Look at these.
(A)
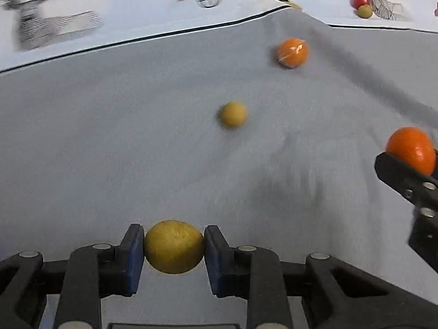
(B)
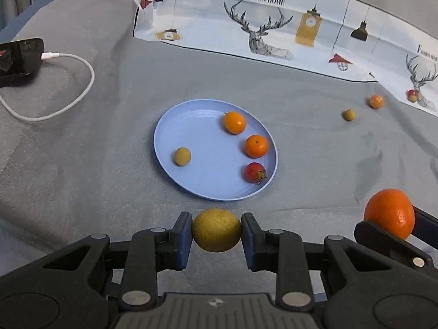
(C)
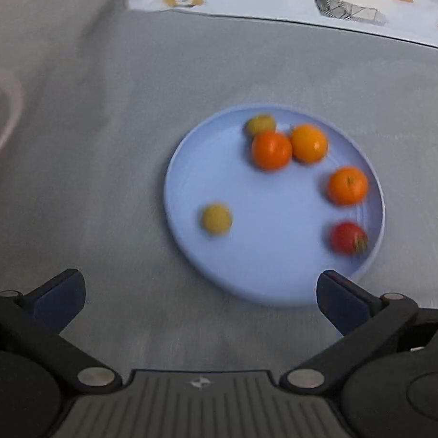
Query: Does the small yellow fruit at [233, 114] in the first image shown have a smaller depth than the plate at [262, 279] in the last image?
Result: nope
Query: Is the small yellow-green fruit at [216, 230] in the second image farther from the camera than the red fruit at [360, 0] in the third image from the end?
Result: nope
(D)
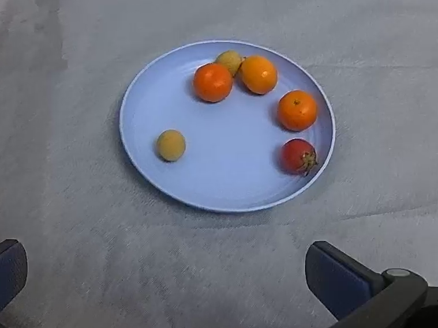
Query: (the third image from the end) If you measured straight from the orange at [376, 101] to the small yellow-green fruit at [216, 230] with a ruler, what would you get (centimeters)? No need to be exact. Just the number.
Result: 65
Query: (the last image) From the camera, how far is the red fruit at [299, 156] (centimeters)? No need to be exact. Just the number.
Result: 35
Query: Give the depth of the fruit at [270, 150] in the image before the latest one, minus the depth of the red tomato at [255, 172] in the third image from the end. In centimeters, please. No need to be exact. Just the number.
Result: -8
